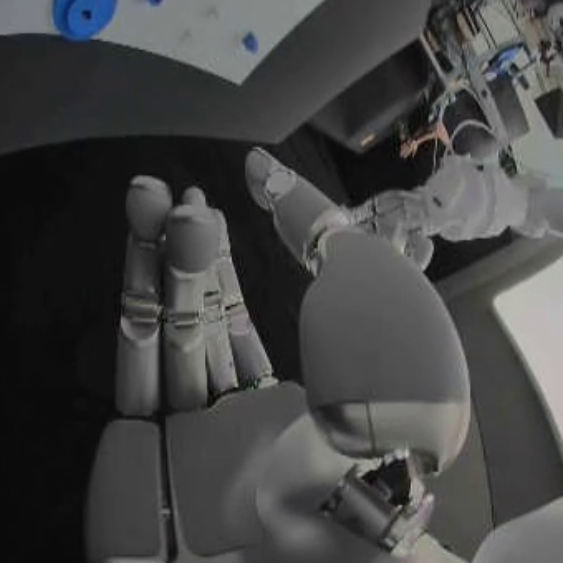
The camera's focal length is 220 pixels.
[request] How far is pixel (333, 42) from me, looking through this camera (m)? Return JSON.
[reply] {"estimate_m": 0.360}
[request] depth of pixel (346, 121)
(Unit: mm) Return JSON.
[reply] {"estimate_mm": 1299}
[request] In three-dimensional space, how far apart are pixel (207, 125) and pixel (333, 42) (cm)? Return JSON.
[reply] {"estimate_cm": 31.7}
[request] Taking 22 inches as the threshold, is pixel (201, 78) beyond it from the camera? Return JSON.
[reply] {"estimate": false}
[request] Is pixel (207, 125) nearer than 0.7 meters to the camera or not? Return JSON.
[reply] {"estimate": true}
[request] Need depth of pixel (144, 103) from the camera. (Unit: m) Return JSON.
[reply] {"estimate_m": 0.261}
